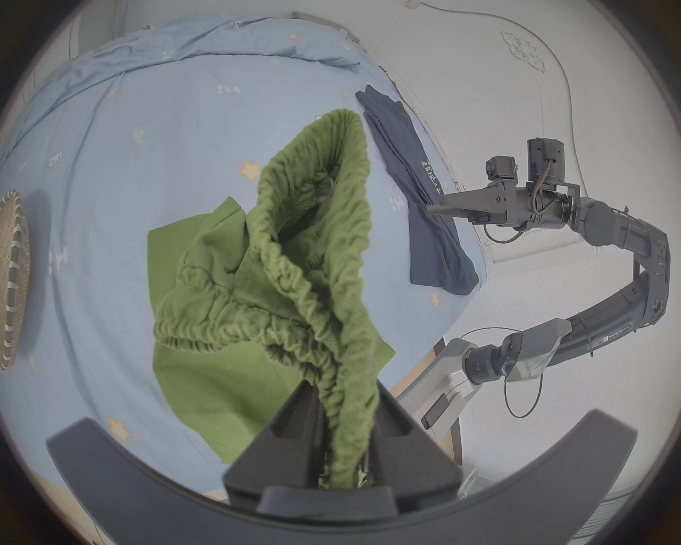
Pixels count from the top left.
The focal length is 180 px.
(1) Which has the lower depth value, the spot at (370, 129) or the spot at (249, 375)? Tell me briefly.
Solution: The spot at (249, 375) is closest.
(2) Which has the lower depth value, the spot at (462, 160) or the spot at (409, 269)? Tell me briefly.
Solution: The spot at (409, 269) is closest.
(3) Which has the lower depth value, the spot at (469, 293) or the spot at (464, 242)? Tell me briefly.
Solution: The spot at (469, 293) is closest.
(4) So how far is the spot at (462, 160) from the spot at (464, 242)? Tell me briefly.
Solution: Estimated: 0.360 m.
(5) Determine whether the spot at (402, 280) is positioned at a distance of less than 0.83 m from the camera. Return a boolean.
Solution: True
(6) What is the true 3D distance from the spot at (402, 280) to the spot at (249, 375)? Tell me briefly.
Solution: Approximately 0.305 m.
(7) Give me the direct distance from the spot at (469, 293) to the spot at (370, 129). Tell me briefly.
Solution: Best guess: 0.531 m.
